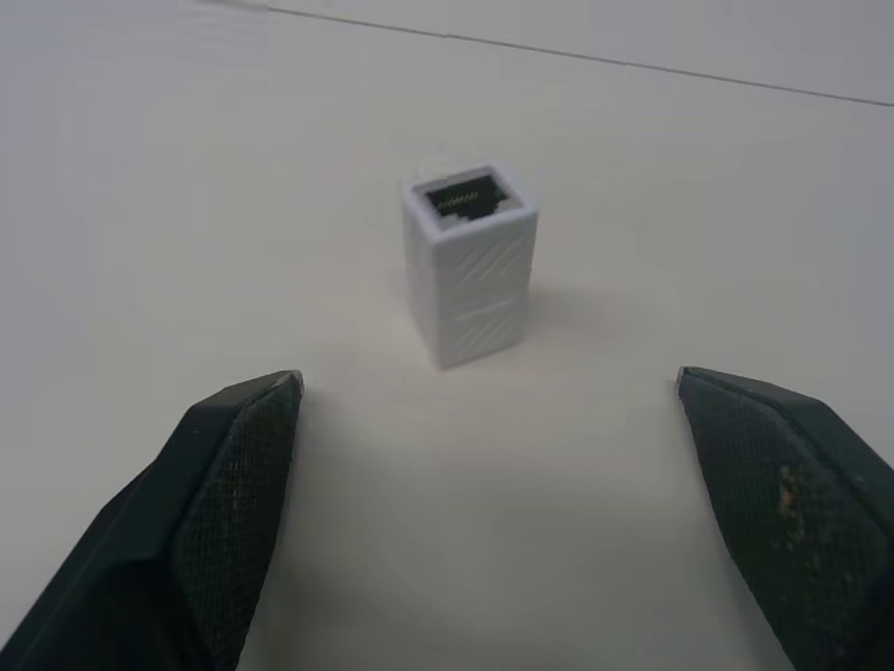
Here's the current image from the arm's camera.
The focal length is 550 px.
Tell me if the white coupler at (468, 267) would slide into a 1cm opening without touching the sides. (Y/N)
N
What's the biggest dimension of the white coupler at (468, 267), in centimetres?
4
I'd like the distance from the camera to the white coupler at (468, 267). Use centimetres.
10
